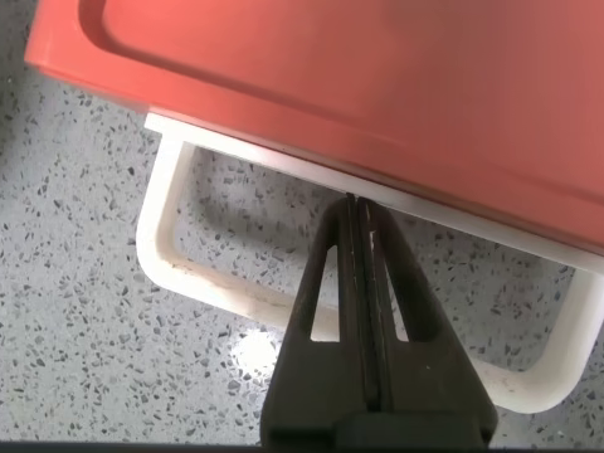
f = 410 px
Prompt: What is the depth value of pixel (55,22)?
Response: It's 10.2 centimeters away.

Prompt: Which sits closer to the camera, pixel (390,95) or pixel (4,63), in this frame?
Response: pixel (390,95)

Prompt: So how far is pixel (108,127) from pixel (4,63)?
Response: It's about 5.9 centimeters.

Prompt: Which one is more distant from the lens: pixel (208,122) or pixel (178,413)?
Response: Pixel (178,413) is the more distant one.

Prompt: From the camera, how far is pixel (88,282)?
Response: The camera is 19.5 centimeters from pixel (88,282).

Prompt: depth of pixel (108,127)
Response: It's 19.0 centimeters away.

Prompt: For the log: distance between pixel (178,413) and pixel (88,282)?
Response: Somewhere around 7.4 centimeters.

